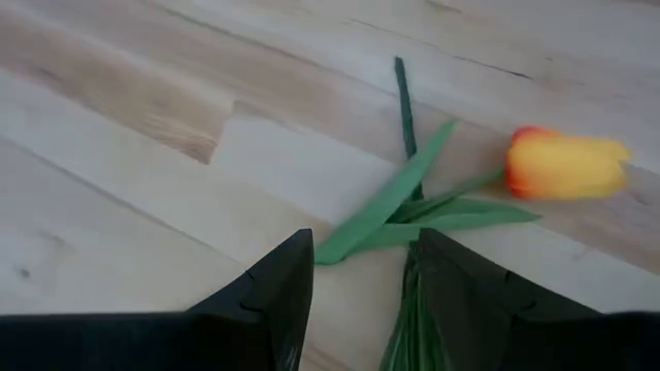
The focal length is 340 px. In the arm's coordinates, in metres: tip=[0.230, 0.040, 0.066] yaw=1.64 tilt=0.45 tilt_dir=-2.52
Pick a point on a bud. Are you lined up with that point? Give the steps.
Bud: at (562, 164)
Spot straight below the gripper: (387, 226)
Offset right in the picture ≈ 0.075 m
Offset up in the picture ≈ 0.029 m
Picture right, in the arm's axes = (cos(yaw), sin(yaw)) = (cos(1.64), sin(1.64)) = (-0.069, 0.998)
Picture up, in the arm's axes = (-sin(yaw), cos(yaw)) = (-0.998, -0.069)
Move = offset right × picture right + offset up × picture up = 0.075 × (-0.069, 0.998) + 0.029 × (-0.998, -0.069) = (-0.034, 0.073) m
Target = tip + move = (0.230, 0.040) + (-0.034, 0.073) = (0.196, 0.113) m
Distance to move = √((-0.034)² + 0.073²) = 0.081 m
Lined up (within 0.02 m)? 0.081 ≥ 0.02, so no
